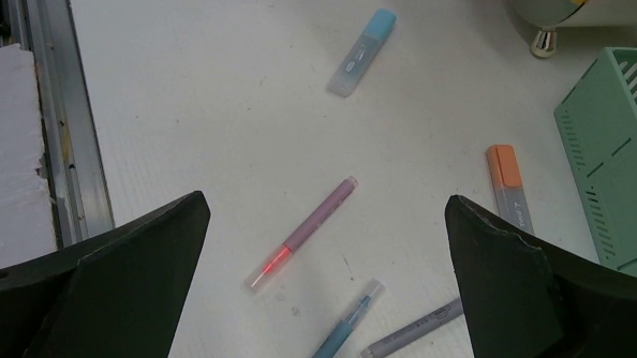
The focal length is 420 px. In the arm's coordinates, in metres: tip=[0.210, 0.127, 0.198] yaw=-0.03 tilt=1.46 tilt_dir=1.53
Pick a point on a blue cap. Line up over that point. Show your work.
Blue cap: pixel (380, 26)
Where the gripper would land: (315, 318)
Offset right in the picture ≈ 0.054 m
Offset up in the picture ≈ 0.288 m
Picture right, in the arm's axes = (cos(yaw), sin(yaw)) = (cos(-0.03), sin(-0.03)) = (1.000, -0.030)
Picture up, in the arm's axes = (-sin(yaw), cos(yaw)) = (0.030, 1.000)
Move = offset right * picture right + offset up * picture up = 0.054 * (1.000, -0.030) + 0.288 * (0.030, 1.000) = (0.063, 0.286) m
Goal = tip + move = (0.210, 0.127) + (0.063, 0.286) = (0.273, 0.413) m
Distance to move = sqrt(0.063^2 + 0.286^2) = 0.293 m
Lined up before moving (within 0.02 m)? 0.293 >= 0.02, so no
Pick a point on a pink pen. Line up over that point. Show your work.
Pink pen: pixel (286, 249)
Where the gripper would land: (315, 318)
Offset right in the picture ≈ -0.024 m
Offset up in the picture ≈ 0.049 m
Picture right, in the arm's axes = (cos(yaw), sin(yaw)) = (cos(-0.03), sin(-0.03)) = (1.000, -0.030)
Picture up, in the arm's axes = (-sin(yaw), cos(yaw)) = (0.030, 1.000)
Move = offset right * picture right + offset up * picture up = -0.024 * (1.000, -0.030) + 0.049 * (0.030, 1.000) = (-0.023, 0.050) m
Goal = tip + move = (0.210, 0.127) + (-0.023, 0.050) = (0.187, 0.177) m
Distance to move = sqrt((-0.023)^2 + 0.050^2) = 0.055 m
Lined up before moving (within 0.02 m)? 0.055 >= 0.02, so no
